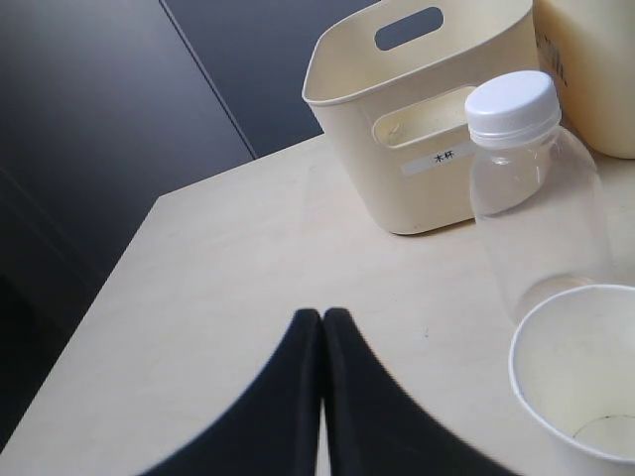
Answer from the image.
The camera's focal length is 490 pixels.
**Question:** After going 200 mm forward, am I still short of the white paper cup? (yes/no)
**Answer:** no

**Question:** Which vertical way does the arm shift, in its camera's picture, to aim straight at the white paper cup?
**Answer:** down

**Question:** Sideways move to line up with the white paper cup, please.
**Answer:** right 131 mm

